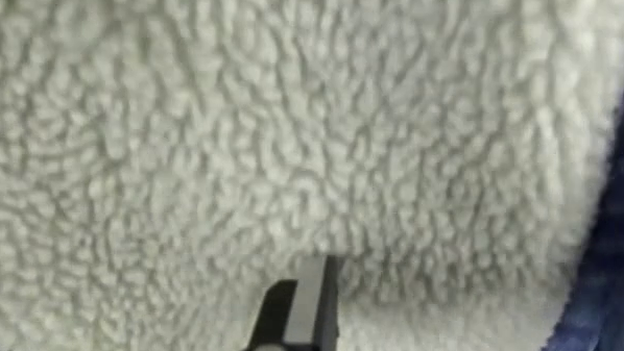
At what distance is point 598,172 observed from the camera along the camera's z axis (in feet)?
0.427

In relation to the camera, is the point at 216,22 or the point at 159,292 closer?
the point at 216,22

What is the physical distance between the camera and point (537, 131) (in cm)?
12.3

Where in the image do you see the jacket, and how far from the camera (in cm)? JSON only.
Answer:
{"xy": [230, 80], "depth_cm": 12.6}

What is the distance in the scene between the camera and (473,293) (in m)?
0.151

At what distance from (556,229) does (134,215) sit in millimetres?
83

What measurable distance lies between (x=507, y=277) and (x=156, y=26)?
85 millimetres

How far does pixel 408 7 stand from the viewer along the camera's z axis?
0.388ft

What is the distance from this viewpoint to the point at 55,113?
5.13 inches

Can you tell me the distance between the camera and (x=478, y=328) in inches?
6.20

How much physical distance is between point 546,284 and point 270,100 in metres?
0.071

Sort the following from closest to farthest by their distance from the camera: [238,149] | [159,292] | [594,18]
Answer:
[594,18]
[238,149]
[159,292]

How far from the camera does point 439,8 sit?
117 mm

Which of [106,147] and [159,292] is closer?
[106,147]

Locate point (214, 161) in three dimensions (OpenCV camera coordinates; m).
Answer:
(-0.018, -0.002, 0.135)

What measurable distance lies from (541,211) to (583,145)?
16 millimetres

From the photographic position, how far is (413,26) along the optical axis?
0.394 ft

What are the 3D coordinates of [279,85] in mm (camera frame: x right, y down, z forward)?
(-5, -16, 127)
